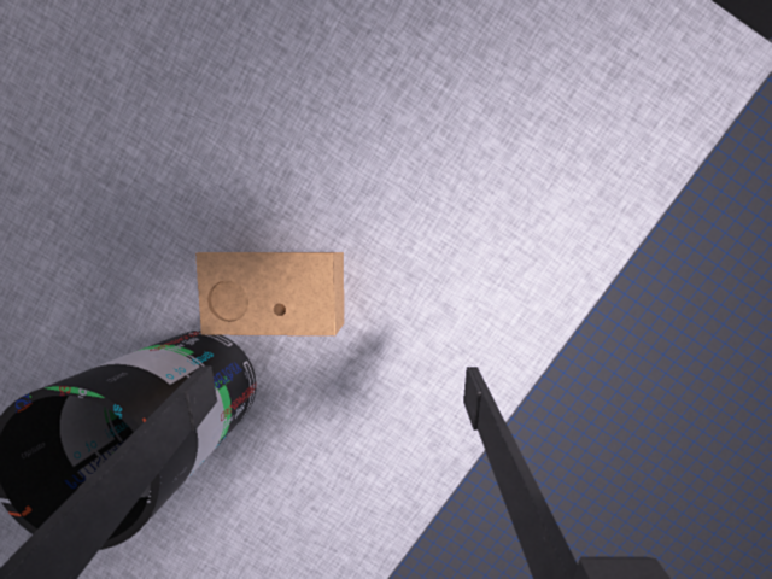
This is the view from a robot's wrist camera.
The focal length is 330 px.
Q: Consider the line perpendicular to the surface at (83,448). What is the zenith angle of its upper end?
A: approximately 90 degrees
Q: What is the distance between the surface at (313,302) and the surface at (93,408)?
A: approximately 136 millimetres
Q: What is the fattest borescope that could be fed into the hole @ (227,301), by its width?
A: approximately 24 millimetres
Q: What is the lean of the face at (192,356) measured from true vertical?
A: approximately 0 degrees
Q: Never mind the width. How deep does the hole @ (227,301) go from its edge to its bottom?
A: approximately 4 millimetres
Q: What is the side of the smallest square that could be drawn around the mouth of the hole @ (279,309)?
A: approximately 8 millimetres
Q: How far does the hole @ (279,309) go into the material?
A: approximately 13 millimetres
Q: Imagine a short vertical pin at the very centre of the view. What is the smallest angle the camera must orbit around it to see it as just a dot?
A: approximately 7 degrees
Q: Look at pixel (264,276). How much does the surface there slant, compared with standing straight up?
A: approximately 90 degrees
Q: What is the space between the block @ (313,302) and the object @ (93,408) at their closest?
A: approximately 10 millimetres
